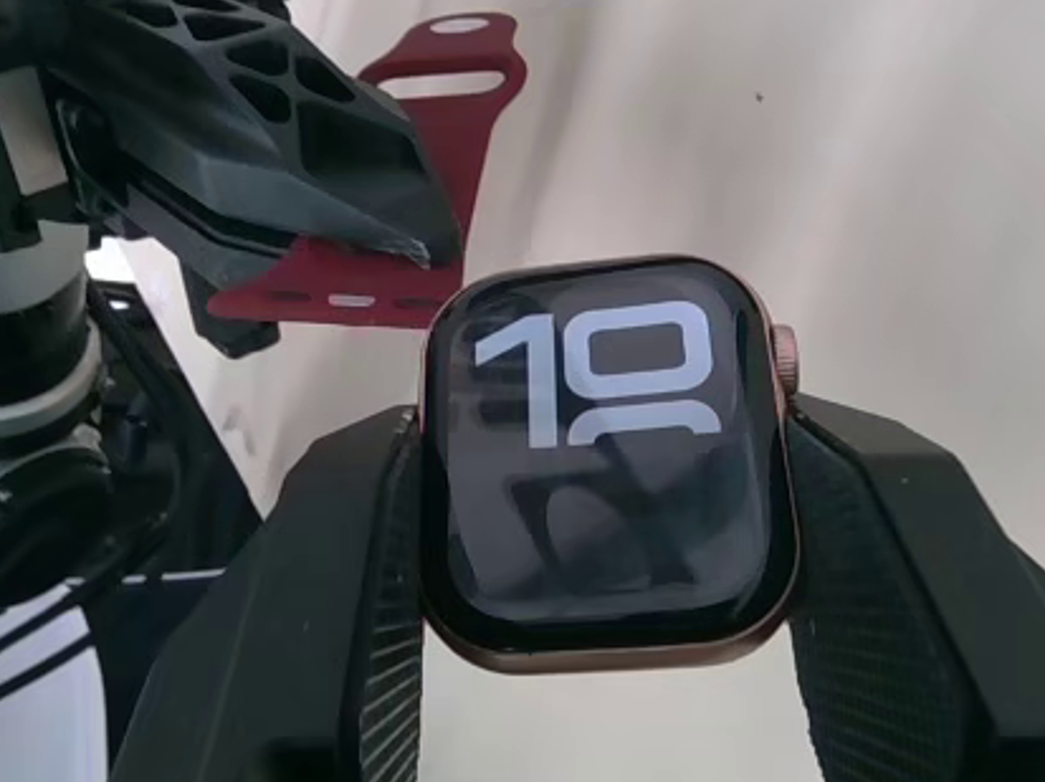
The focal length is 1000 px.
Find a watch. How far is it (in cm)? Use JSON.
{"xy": [611, 459], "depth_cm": 8.8}
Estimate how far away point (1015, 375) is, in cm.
14.4
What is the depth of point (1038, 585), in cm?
6.4
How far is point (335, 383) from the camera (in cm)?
34.2
